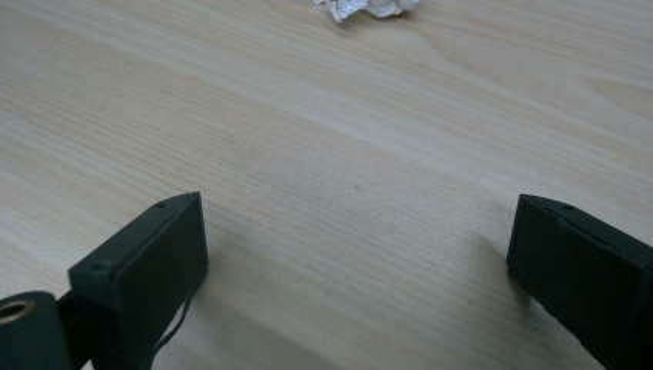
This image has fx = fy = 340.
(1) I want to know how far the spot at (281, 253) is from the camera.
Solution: 4 inches.
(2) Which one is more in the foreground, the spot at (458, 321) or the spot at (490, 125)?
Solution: The spot at (458, 321).
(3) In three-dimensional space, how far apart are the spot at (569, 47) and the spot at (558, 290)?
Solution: 5 inches.
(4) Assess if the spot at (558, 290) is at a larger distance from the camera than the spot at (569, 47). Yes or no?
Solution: No.
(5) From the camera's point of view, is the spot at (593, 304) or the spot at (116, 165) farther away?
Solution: The spot at (116, 165).
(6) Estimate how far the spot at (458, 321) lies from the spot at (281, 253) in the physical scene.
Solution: 2 inches.
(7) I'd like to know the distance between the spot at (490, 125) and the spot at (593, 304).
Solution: 3 inches.
